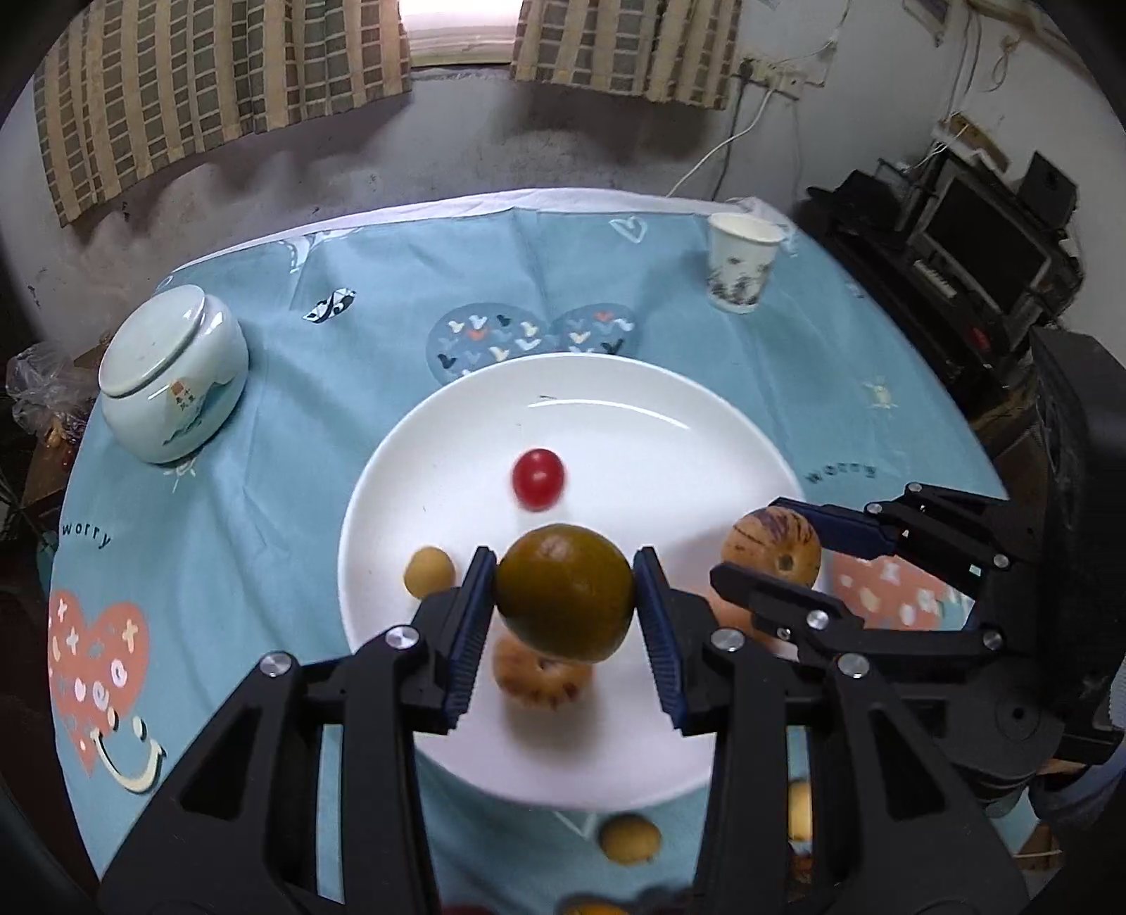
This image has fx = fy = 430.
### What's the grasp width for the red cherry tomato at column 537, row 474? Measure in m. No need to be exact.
0.03

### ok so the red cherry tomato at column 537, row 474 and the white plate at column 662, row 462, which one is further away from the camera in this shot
white plate

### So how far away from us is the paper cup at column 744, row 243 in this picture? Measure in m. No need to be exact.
0.32

